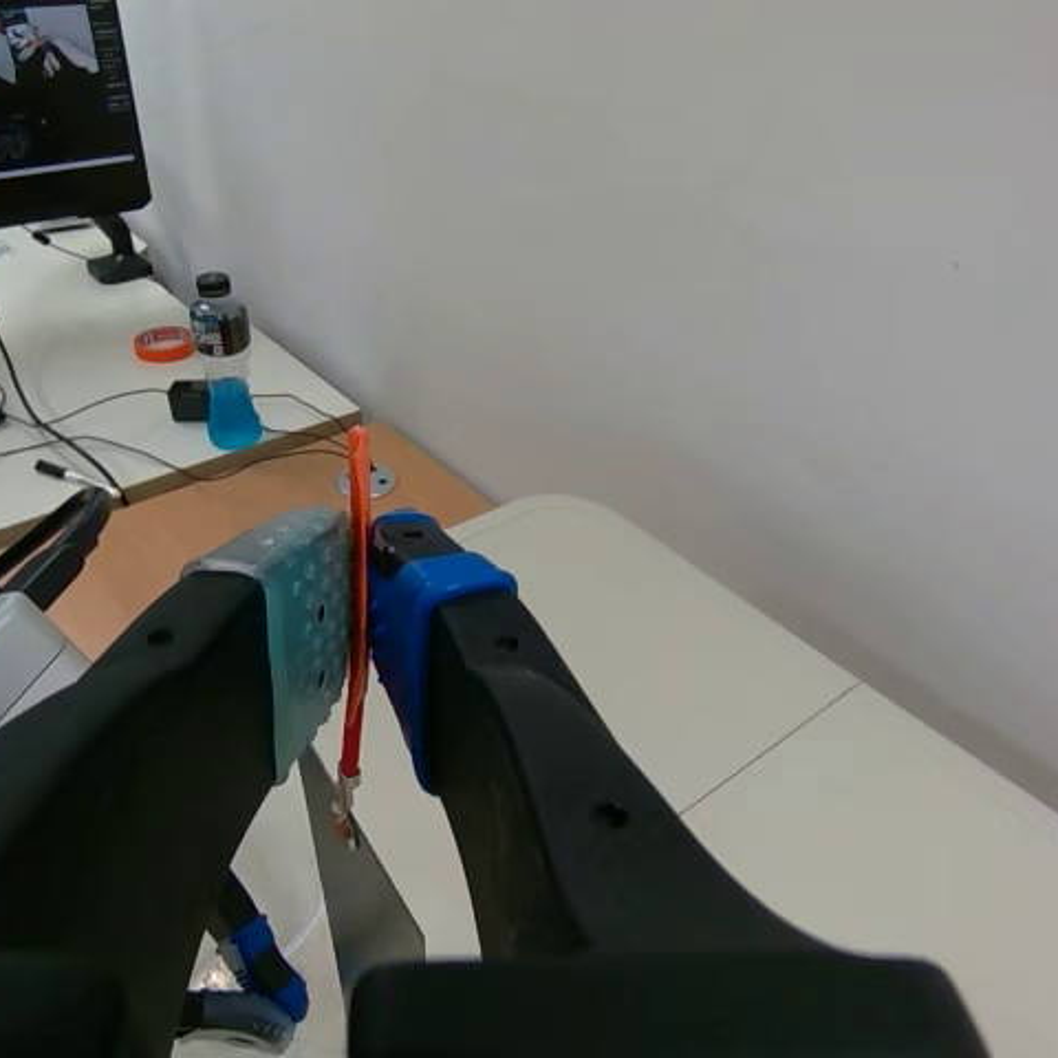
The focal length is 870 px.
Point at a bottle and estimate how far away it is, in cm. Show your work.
Pixel: (217, 318)
Edges: (213, 275), (239, 449)
Size in pixels = sqrt((239 - 213)^2 + (449 - 275)^2) = 176 px
True size ≈ 22.7 cm
Distance from the camera = focal length * true size / size in pixels = 870 * 22.7 / 176 = 112.2 cm
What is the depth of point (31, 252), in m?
1.69
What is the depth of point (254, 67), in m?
1.15
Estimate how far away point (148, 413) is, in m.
1.20
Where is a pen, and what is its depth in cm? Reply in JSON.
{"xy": [45, 468], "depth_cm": 107.9}
